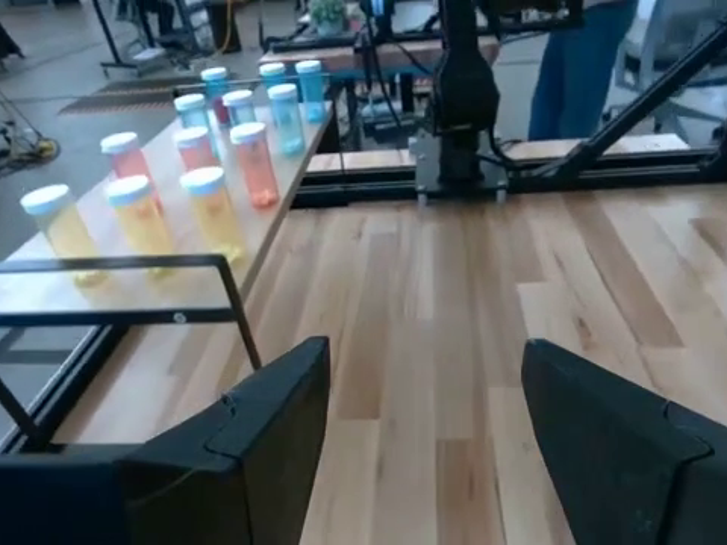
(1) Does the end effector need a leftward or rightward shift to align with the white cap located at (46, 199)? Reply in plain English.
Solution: Relative to my fingers, the white cap located at (46, 199) is on my left.
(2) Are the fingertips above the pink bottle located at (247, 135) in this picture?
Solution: No.
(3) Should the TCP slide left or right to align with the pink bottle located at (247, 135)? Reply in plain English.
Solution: To grasp the pink bottle located at (247, 135), the jaws have to slide left.
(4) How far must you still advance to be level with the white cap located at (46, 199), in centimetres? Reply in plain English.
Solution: The approach depth from the fingertips to the white cap located at (46, 199) is about 19.3cm.
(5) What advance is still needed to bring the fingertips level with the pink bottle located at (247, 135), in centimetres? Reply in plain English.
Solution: The fingertips would come level with the pink bottle located at (247, 135) after a forward move of 27.0cm.
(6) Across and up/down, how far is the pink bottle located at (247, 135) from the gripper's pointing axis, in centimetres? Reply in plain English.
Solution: The alignment correction needed for the pink bottle located at (247, 135) in gripper coordinates is 11.5cm left and 3.1cm up.
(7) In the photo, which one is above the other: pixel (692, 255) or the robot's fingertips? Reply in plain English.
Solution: In the photo, pixel (692, 255) is above the robot's fingertips.
